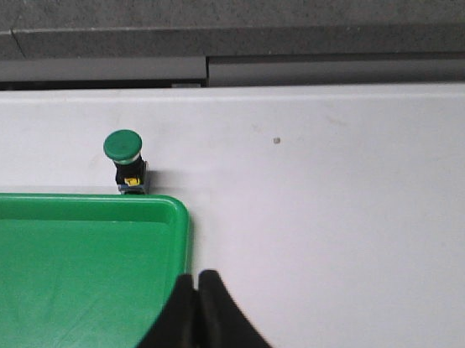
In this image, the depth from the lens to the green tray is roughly 16.0 inches.
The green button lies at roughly 15.8 inches from the camera.
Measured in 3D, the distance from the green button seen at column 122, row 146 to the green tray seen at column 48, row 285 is 6.1 inches.
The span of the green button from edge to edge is 1.5 inches.
